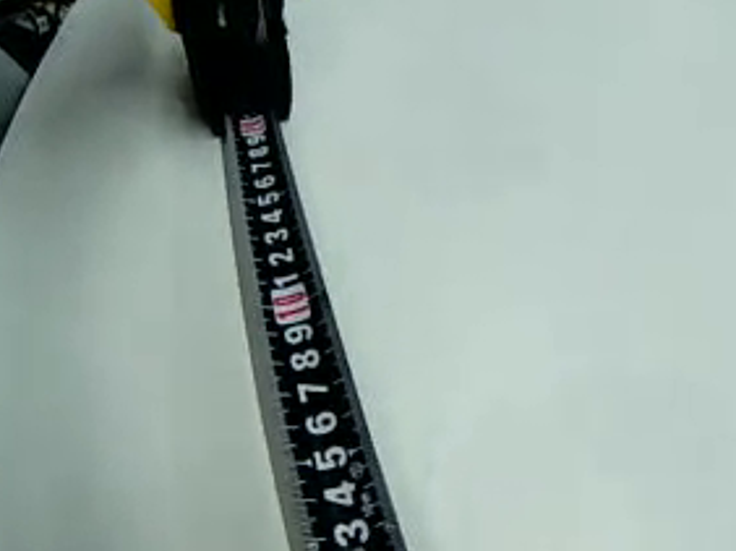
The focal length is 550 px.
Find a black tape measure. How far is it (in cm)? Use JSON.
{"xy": [335, 500], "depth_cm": 12.8}
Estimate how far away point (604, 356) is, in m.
0.16
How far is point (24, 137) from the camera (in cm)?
25.1
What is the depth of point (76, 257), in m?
0.20
